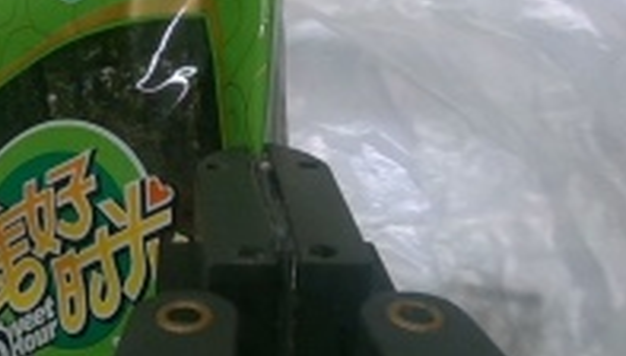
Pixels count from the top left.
**Question:** Is it the case that the surface at column 436, row 332 is closer to the camera than the surface at column 341, row 55? Reply YES or NO.
**Answer:** YES

**Question:** what is distance of the surface at column 532, row 249 to the camera
**Answer:** Roughly 236 millimeters

**Question:** Which of these is closer to the viewer: the surface at column 392, row 109 or the surface at column 560, row 74?
**Answer:** The surface at column 560, row 74

**Question:** Say how far the surface at column 341, row 55 is from the surface at column 436, row 332.
**Answer:** Roughly 236 millimeters

**Question:** Which of the surface at column 96, row 49 and the surface at column 494, row 252 is the camera farther from?
**Answer:** The surface at column 494, row 252

**Question:** Next, the distance between the surface at column 96, row 49 and the surface at column 560, row 74.
**Answer:** Roughly 146 millimeters

**Question:** Please compute the straight-line distance between the surface at column 532, row 249 and the surface at column 392, row 109.
**Answer:** Roughly 76 millimeters

